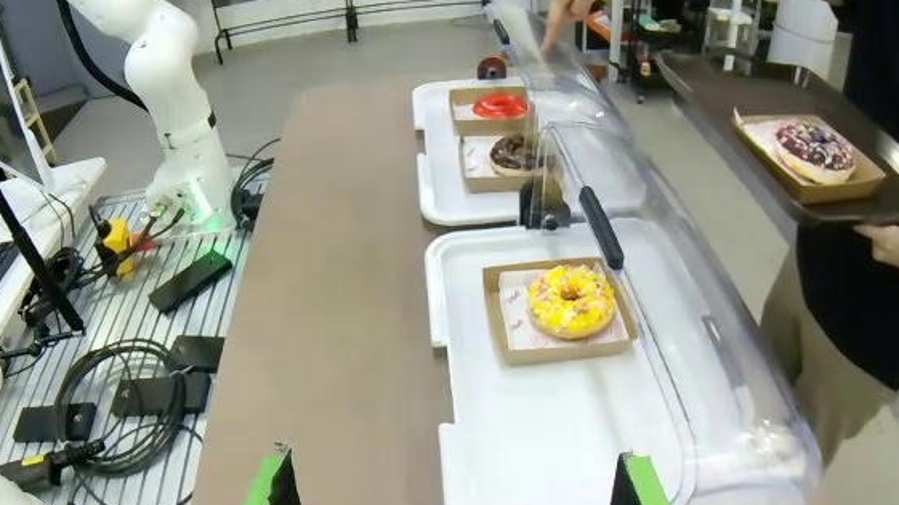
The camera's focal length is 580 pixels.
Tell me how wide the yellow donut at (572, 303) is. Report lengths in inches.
3.6
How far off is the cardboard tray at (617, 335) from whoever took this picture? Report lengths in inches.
23.0
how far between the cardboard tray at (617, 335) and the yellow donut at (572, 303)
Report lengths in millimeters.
58
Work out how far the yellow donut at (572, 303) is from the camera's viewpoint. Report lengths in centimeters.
59.6
